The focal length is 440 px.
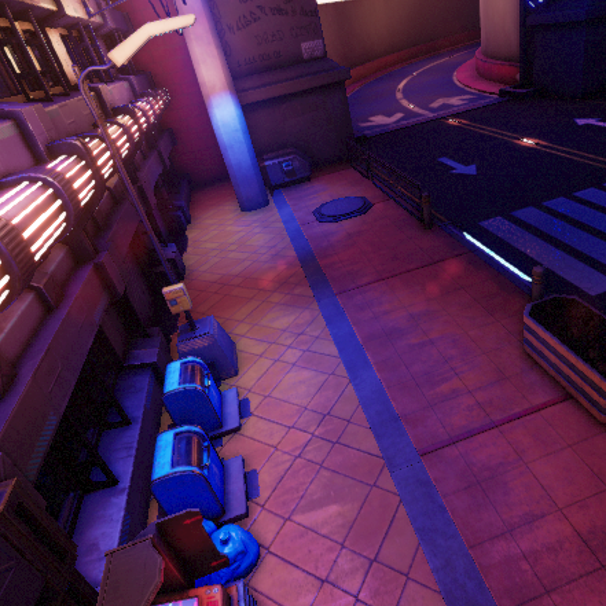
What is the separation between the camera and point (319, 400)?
793cm

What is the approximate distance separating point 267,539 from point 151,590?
2.47 meters

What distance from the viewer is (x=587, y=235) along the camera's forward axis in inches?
410

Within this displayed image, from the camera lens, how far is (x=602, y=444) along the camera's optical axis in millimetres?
5776

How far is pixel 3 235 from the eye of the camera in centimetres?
425

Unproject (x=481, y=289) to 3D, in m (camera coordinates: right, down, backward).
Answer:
(3.99, -0.32, -9.38)

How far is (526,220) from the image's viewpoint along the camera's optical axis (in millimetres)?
11807

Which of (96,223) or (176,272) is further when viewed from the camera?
(176,272)

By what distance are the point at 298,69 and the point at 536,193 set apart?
11.4 m

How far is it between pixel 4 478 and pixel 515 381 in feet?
22.1

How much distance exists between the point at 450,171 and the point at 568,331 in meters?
11.7

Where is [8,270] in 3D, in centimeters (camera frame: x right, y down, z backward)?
(-264, -32, -428)

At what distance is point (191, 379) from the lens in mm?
7568

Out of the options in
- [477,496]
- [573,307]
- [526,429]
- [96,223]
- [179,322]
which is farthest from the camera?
[179,322]

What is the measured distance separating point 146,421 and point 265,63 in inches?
635

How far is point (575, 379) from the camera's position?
245 inches

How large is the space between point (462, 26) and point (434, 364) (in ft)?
215

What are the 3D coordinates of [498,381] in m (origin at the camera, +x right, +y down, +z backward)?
(3.30, 1.30, -7.17)

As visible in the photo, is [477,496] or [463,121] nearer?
[477,496]

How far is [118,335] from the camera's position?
898cm

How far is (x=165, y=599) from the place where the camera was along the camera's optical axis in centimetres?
468

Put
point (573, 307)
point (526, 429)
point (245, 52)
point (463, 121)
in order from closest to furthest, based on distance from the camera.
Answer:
point (526, 429) < point (573, 307) < point (245, 52) < point (463, 121)

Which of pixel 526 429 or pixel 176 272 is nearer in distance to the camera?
pixel 526 429
